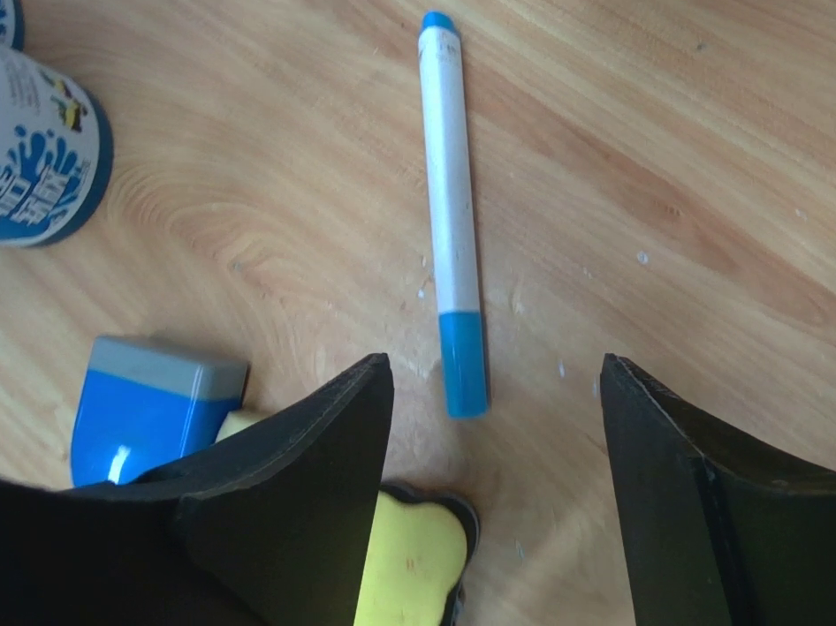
> To nest the blue eraser @ (163, 388) onto the white marker @ (438, 41), which horizontal direction must the blue eraser @ (163, 388) move as the camera sees it: left or right?
right
> For the white marker @ (438, 41) to have a larger x coordinate than the blue eraser @ (163, 388), which way must the x-axis increase across the image: left or right?
right
> Sweeping upward from the bottom border of the picture, would the white marker @ (438, 41) be reached before the blue eraser @ (163, 388)?
no
